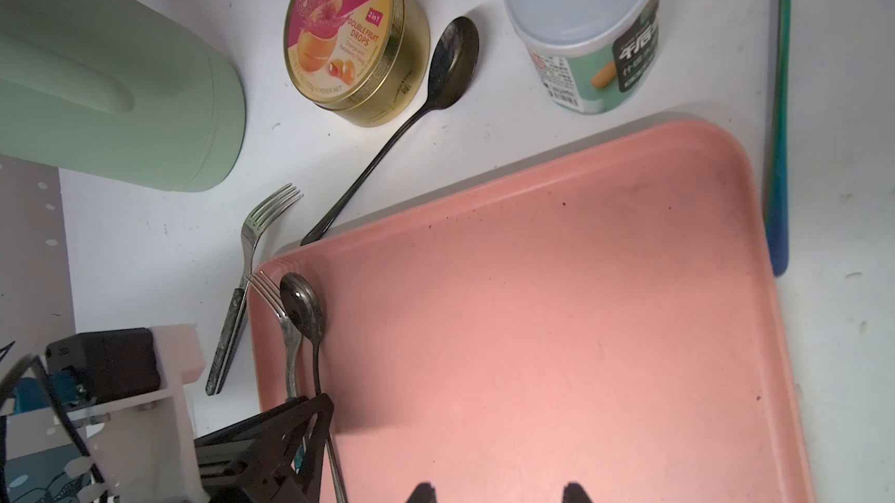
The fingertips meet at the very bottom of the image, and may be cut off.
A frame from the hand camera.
Q: Check which is nearer my gripper tips — the pink tray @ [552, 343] or the fork @ [278, 202].
A: the pink tray
Q: The gripper must shift which way to line up with the spoon @ [455, 54], left or right?
A: left
Q: From the fingertips, how far forward (along the gripper axis) is the spoon @ [455, 54]?
A: 20.0cm
